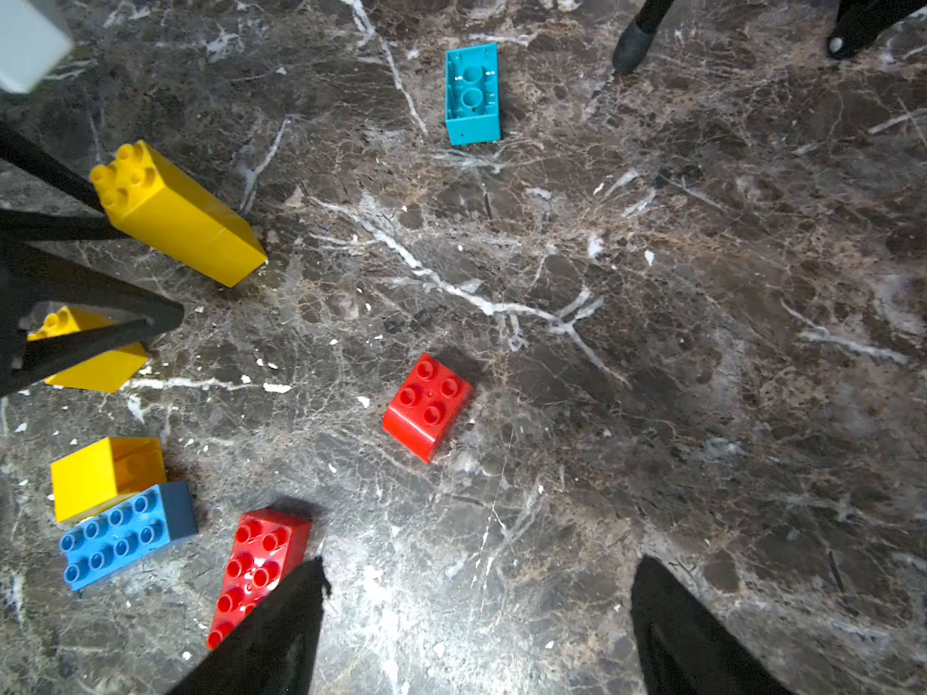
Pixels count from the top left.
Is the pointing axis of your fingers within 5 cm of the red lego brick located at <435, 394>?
Yes.
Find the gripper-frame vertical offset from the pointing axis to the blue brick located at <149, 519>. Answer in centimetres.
It's 8.6 cm down.
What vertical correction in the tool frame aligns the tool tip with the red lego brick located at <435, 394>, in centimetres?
Shift 2.2 cm down.
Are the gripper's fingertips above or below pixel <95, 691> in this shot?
The gripper's fingertips appear above pixel <95, 691> in the shot.
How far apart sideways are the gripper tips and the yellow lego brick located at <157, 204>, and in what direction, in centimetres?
Just about 15.4 cm left.
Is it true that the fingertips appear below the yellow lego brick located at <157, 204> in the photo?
Yes.
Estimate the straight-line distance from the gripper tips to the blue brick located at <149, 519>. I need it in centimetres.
roughly 22.2 cm
